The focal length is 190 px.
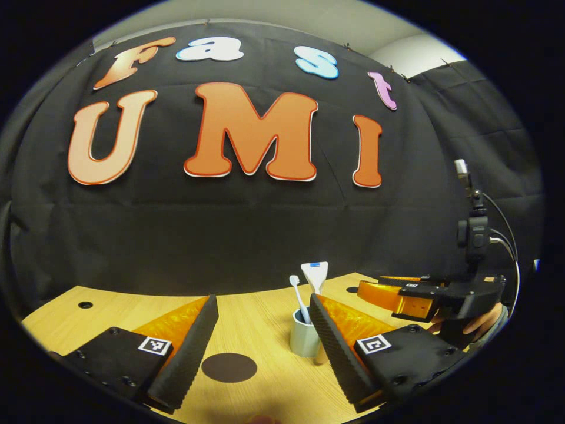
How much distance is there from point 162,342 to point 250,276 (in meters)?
0.496

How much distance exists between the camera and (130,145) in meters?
0.329

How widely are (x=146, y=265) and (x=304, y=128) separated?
63.9 centimetres

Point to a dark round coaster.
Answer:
(229, 367)

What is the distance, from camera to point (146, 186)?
0.369 m

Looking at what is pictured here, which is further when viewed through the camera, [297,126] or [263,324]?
[297,126]

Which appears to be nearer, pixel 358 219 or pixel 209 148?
pixel 209 148

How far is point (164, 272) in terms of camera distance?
42.1 centimetres

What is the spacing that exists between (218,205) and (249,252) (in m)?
0.174

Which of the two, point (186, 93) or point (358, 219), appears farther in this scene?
point (358, 219)

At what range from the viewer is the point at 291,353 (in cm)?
26.8

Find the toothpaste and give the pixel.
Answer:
(316, 276)

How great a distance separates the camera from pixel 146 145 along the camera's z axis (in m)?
0.349

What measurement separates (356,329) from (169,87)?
2.088ft

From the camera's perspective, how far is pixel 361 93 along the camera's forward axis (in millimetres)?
595

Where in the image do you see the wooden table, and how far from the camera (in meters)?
[262, 307], 0.464 meters

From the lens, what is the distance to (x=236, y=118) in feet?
1.394

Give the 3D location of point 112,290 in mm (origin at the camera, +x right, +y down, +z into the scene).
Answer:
(-514, 276, 349)

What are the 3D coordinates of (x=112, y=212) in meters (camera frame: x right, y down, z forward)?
(-0.436, -0.004, 0.338)

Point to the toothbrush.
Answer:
(298,299)

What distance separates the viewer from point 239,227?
48.7cm

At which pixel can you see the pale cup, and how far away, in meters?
(304, 340), 0.258 meters
